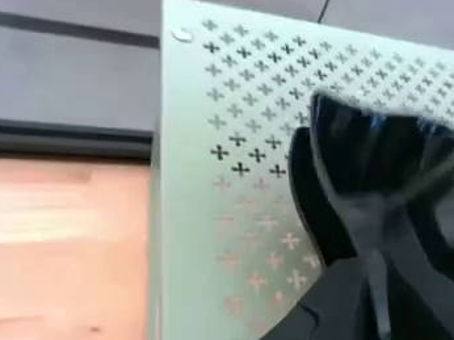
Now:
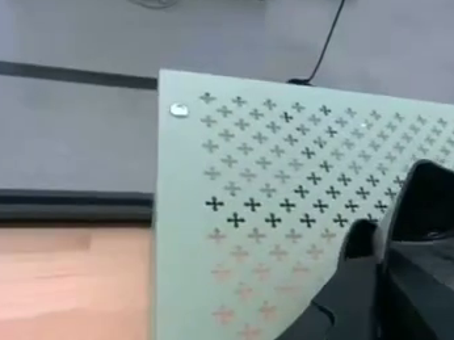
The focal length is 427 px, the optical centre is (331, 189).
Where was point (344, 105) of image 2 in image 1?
[345, 42]
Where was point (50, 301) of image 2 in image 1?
[51, 229]
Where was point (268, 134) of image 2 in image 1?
[269, 63]
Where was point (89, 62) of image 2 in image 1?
[81, 15]
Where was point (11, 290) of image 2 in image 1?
[13, 218]
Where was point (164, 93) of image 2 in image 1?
[168, 19]
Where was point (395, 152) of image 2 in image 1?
[393, 90]
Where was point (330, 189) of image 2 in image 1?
hidden
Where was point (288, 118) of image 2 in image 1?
[289, 50]
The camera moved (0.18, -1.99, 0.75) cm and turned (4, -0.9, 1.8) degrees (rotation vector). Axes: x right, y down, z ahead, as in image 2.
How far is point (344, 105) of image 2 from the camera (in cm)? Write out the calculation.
Same point in image 1: (345, 42)
Lens distortion: small
Corrected for the turn = (345, 42) rotated by (-4, 0.9, -1.8) degrees = (347, 74)
Shift in y = 74 - 105 = -31 px
Pixels from centre = 74 - 189 = -115 px
Depth = (focal length × move down - pixels from centre × move ahead) / shift = (427 × (-1.99) - (-115) × 0.75) / (-31) = (-849.73 - (-86.25)) / (-31) = -763.48 / (-31) = 24.6 cm
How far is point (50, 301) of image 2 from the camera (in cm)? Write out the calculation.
Same point in image 1: (51, 229)
Lens distortion: small
Corrected for the turn = (51, 229) rotated by (-4, 0.9, -1.8) degrees = (60, 267)
Shift in y = 267 - 301 = -34 px
Pixels from centre = 267 - 189 = 78 px
Depth = (focal length × move down - pixels from centre × move ahead) / shift = (427 × (-1.99) - 78 × 0.75) / (-34) = (-849.73 - 58.5) / (-34) = -908.23 / (-34) = 26.7 cm
